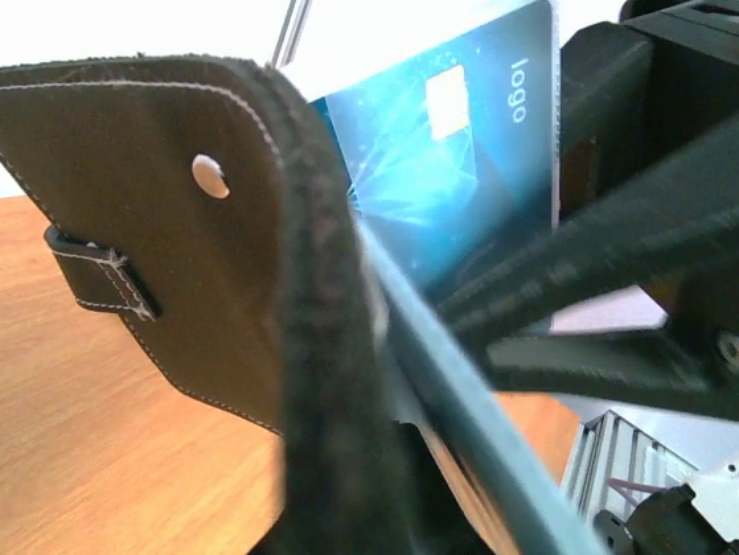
Find the distance between point (93, 459) and the camera. Spell it out. Forty centimetres.
How far away from the viewer does point (103, 49) sit? Spell it out. Sixty centimetres.
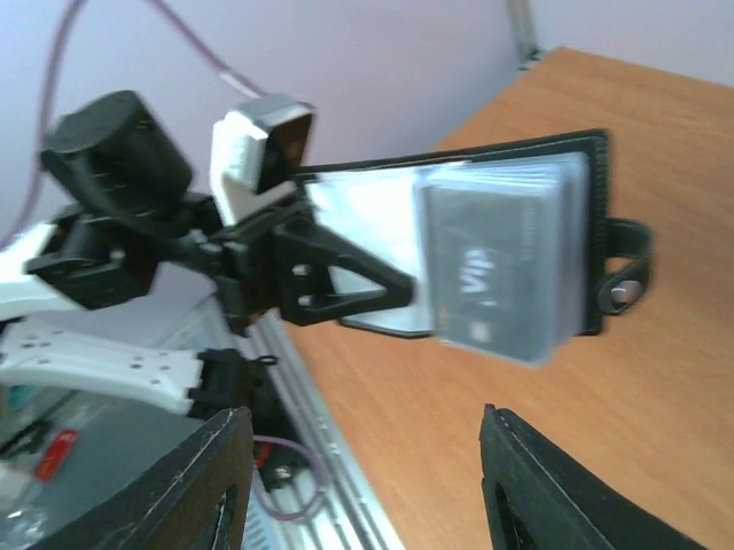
Find the distance between point (623, 319) and the camera. Spell it out. Fifty centimetres.
How far away from the viewer does point (710, 305) sit? Spell it out. Forty-seven centimetres.
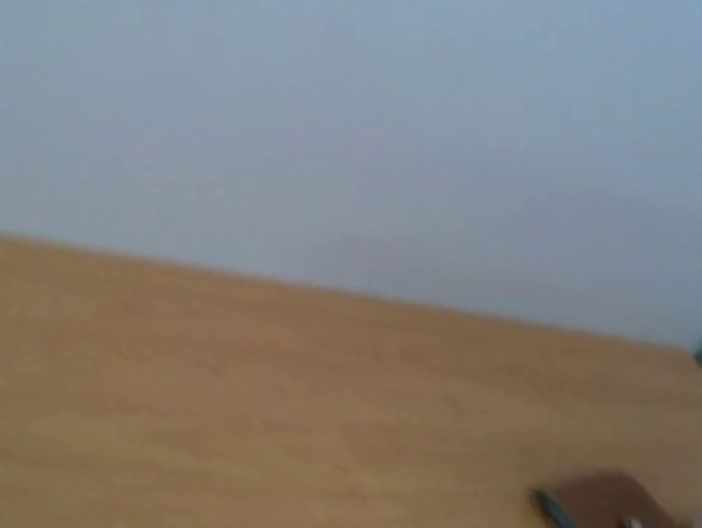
Find the distance between point (532, 167) and the camera. Spell it out. Sixty-nine centimetres.
How far away from the viewer does point (219, 489) sit? Spell it out. Forty-five centimetres.
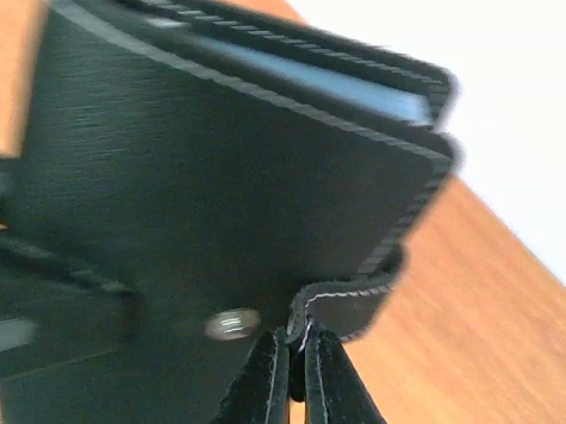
Find the distance between point (439, 306) and the camera. Spell it out. Fifty-one centimetres.
How far away from the viewer does point (420, 387) sit? Spell it out. Forty-seven centimetres.
